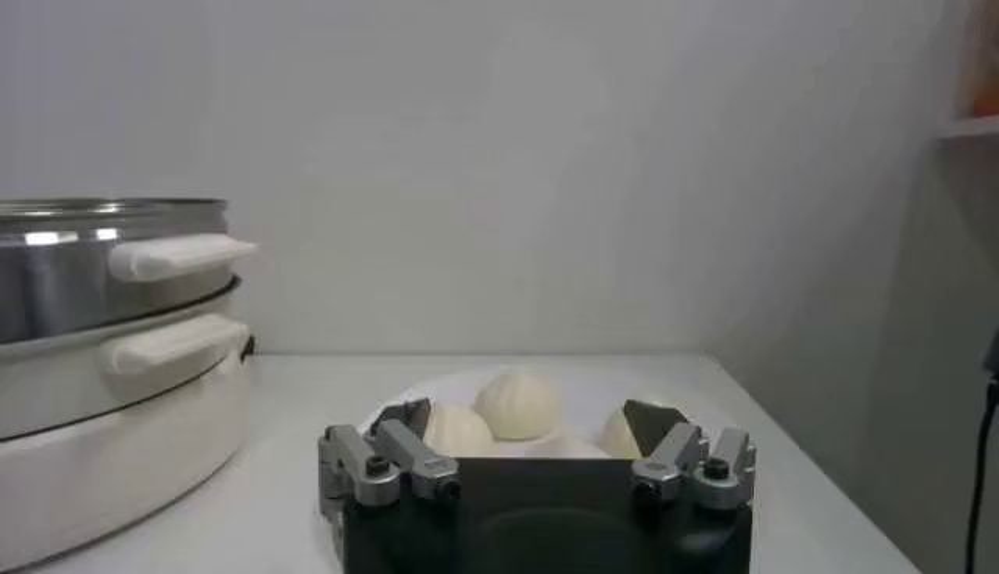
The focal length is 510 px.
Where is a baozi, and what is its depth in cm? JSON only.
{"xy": [519, 404], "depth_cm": 42.9}
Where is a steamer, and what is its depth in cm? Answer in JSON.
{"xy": [180, 253], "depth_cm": 31.2}
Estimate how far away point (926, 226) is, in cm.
61.1
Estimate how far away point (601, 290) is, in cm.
64.5
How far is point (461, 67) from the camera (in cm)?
59.3
